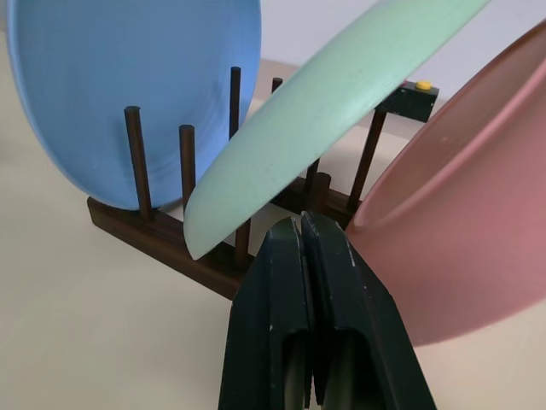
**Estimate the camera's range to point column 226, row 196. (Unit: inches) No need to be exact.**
approximately 4 inches

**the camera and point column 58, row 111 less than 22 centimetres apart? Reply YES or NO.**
YES

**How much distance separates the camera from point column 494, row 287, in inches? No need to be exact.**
approximately 3 inches

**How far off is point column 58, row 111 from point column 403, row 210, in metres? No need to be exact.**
approximately 0.17 metres

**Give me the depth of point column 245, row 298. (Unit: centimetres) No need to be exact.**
approximately 7 centimetres

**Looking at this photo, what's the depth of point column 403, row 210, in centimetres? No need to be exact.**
approximately 10 centimetres

